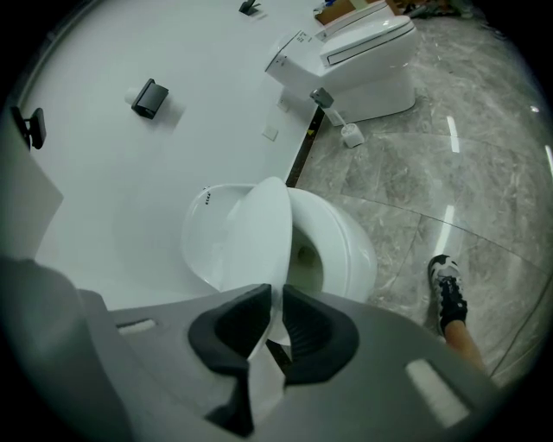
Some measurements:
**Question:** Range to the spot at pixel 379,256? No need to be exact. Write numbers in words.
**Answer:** four hundred thirty-six millimetres

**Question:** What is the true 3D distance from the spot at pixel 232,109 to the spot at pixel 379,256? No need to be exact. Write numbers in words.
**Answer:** one thousand sixty-one millimetres

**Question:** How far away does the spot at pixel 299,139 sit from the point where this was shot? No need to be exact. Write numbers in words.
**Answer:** eight hundred eighty-nine millimetres

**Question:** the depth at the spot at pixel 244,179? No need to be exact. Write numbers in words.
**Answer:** seven hundred eighty-seven millimetres

